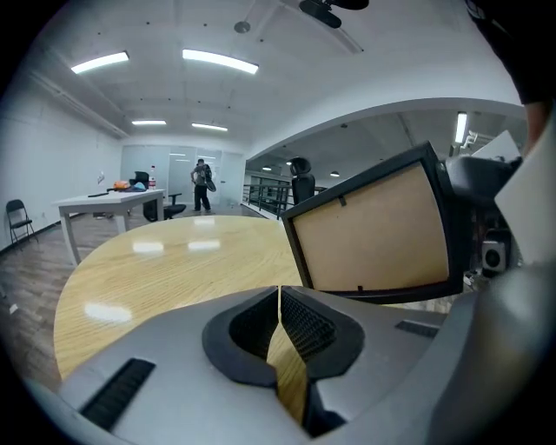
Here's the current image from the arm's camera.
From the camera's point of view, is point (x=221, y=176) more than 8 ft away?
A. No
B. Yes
B
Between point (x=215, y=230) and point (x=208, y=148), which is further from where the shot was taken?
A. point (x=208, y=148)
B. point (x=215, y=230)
A
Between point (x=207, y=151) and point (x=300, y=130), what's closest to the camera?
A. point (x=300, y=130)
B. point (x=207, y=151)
A
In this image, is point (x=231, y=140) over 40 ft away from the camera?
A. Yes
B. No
B
